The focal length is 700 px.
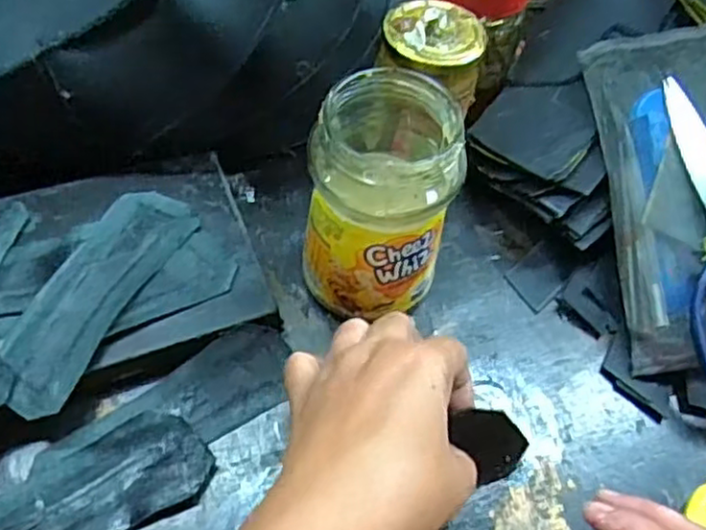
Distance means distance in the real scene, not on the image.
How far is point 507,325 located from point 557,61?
0.189 m

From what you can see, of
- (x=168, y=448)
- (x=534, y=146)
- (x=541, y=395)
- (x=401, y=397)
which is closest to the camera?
(x=401, y=397)

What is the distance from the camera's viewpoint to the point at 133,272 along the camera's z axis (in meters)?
0.389

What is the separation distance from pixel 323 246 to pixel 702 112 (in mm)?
252

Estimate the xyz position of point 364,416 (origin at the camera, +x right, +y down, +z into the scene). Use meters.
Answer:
(0.005, 0.061, 0.281)

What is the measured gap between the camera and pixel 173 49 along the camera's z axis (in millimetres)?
383

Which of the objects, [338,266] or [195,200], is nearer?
[338,266]

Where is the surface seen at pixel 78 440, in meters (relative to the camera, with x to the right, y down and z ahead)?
(-0.141, 0.090, 0.358)

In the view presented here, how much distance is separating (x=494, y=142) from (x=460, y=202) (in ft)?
0.146

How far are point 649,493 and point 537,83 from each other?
0.890 feet

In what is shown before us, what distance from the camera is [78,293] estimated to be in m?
0.376

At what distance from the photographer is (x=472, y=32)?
395 millimetres

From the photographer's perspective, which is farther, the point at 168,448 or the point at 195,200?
the point at 195,200

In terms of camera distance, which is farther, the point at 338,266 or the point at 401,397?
the point at 338,266

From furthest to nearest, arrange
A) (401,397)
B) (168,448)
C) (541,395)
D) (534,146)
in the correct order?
(534,146) → (541,395) → (168,448) → (401,397)

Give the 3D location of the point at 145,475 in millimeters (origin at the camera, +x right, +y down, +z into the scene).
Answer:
(-103, 105, 348)

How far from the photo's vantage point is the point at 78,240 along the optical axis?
398mm

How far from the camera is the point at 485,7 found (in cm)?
43.3

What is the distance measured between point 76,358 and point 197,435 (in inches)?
2.86

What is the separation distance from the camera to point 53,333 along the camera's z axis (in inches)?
14.29

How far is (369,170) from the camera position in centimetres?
31.6

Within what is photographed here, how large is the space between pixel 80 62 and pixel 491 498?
1.046 feet

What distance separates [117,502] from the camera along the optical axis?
1.120 ft
